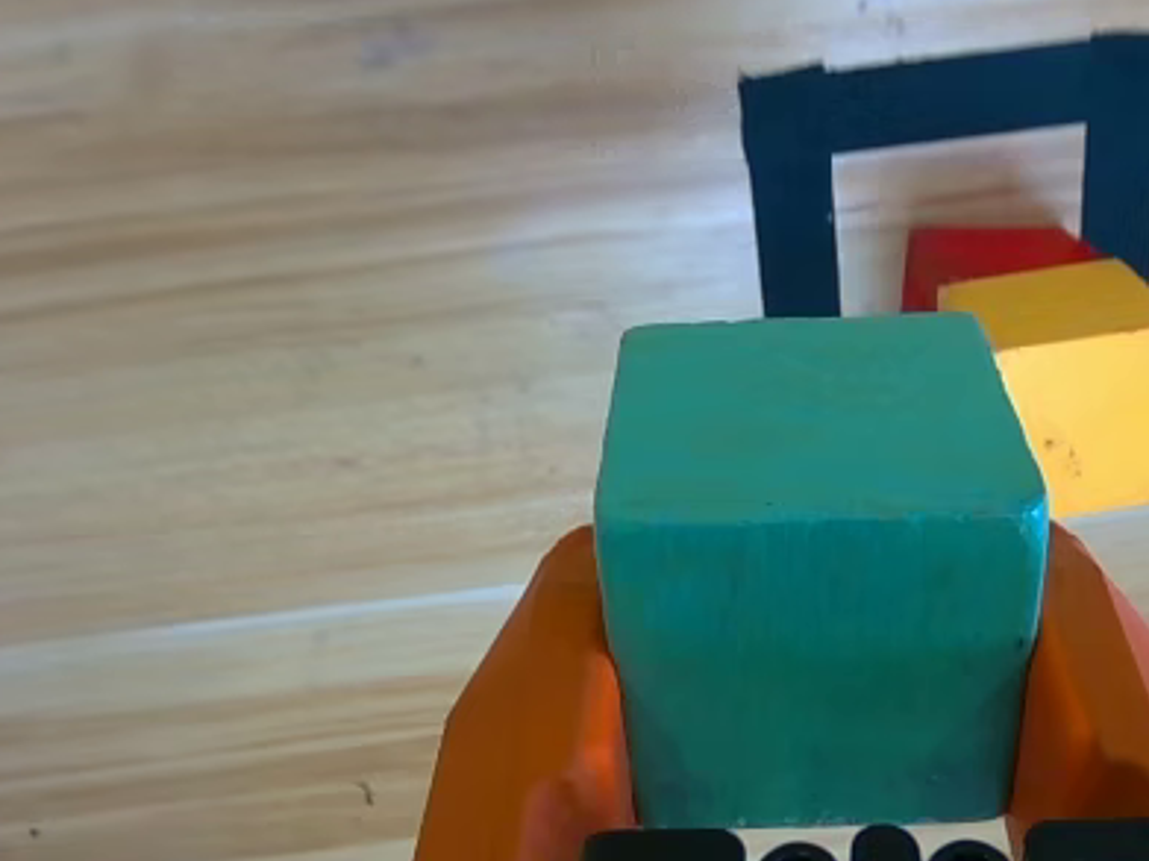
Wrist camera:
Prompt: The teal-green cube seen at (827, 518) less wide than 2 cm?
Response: Nope.

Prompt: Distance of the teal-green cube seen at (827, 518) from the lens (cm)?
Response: 10.5 cm.

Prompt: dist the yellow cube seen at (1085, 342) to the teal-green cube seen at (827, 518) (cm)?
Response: 13.3 cm.

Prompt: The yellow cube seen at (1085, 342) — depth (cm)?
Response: 22.0 cm.

